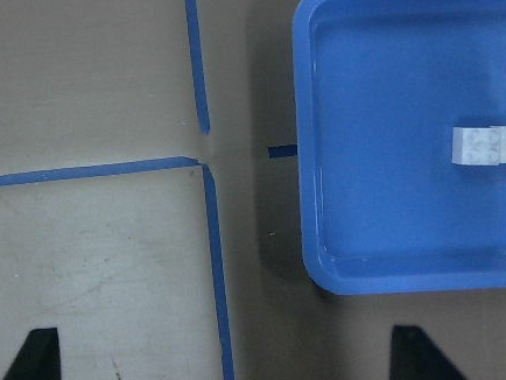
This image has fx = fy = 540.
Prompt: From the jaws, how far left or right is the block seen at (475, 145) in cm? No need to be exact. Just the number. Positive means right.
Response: +24

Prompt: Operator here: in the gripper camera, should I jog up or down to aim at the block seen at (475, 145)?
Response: up

